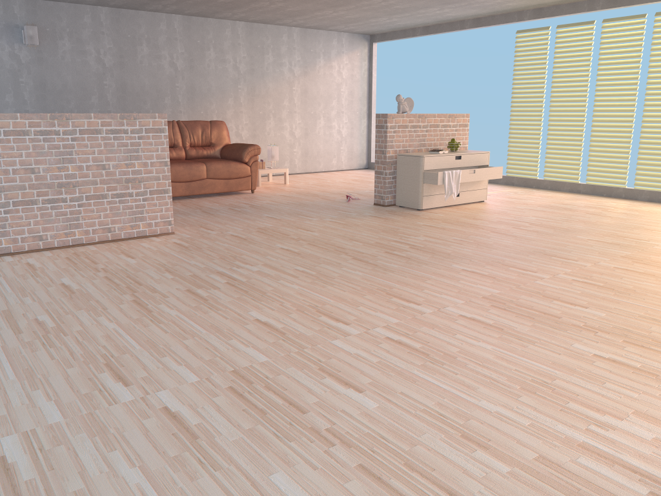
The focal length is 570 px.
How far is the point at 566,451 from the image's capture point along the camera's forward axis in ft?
6.06

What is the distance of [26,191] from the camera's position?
14.3ft

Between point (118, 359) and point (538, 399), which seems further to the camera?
point (118, 359)

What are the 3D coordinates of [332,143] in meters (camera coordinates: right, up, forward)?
(0.04, 1.93, 10.56)

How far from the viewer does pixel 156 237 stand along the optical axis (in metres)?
4.99

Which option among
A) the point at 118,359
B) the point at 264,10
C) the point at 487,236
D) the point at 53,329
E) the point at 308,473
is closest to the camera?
the point at 308,473

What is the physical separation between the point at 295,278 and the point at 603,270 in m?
2.13

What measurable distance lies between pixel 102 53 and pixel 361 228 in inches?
194

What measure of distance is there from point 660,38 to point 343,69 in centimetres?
522

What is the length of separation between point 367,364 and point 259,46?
26.0 feet

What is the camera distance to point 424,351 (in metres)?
2.62

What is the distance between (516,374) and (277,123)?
316 inches

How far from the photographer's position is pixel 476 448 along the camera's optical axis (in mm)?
1858

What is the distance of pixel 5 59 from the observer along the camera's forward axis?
723 centimetres

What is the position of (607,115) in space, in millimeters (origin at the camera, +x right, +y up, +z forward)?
(3567, 1707, 7365)

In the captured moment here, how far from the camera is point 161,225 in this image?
5.07 meters

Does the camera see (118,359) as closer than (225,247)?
Yes

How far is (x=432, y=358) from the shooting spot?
2.54 m

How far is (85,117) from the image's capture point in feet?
14.8

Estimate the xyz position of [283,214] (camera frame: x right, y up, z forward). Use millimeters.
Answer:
(-505, 366, 6180)

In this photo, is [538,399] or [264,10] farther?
[264,10]

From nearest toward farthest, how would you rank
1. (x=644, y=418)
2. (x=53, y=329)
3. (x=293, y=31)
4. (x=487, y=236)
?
(x=644, y=418) < (x=53, y=329) < (x=487, y=236) < (x=293, y=31)

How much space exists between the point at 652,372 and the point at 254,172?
600 centimetres
